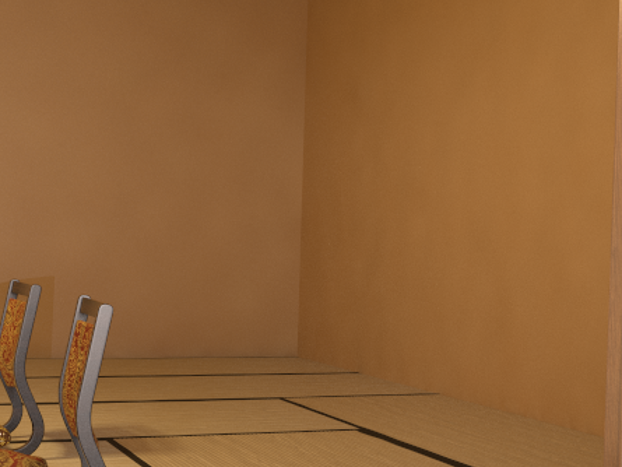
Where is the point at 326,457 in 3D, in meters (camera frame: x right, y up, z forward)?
(0.05, -0.73, 4.04)

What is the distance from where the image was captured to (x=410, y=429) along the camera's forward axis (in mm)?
4702

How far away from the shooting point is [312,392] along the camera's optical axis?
5.85m

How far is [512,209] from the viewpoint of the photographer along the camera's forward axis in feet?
17.5

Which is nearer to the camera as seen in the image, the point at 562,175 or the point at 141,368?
the point at 562,175

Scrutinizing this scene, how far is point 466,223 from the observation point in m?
5.71

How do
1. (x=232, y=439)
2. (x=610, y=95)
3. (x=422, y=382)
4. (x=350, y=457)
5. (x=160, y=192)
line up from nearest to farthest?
(x=350, y=457)
(x=232, y=439)
(x=610, y=95)
(x=422, y=382)
(x=160, y=192)

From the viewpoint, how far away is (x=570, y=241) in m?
4.89

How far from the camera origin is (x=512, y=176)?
5338 mm

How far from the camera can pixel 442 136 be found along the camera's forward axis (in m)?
5.97

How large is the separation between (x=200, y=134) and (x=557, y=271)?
3.10 m

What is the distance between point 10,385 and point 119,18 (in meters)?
3.56

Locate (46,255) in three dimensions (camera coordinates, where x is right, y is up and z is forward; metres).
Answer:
(-1.50, -0.13, 7.17)

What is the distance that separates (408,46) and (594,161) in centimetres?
184

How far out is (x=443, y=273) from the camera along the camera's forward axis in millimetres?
5904

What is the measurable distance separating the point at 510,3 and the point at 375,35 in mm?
1456

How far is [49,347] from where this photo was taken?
7.17 m

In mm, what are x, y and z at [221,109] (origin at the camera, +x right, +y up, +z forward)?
(-535, 744, 7538)

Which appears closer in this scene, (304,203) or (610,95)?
(610,95)

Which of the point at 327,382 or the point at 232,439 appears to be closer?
the point at 232,439

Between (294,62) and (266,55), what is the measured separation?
0.61 ft

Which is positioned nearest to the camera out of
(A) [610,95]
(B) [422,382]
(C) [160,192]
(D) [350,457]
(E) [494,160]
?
(D) [350,457]

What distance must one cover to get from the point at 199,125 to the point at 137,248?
0.82 metres
